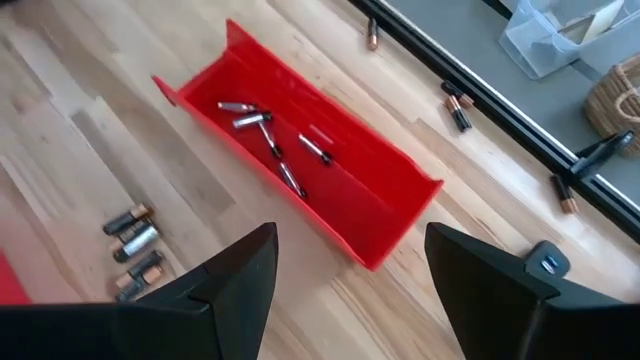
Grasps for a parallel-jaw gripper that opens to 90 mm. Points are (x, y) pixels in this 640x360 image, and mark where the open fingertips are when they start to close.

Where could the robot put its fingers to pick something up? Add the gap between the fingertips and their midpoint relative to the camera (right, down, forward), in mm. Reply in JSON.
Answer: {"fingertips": [[97, 223], [170, 242]], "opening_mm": 85, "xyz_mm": [-214, 58, 358]}

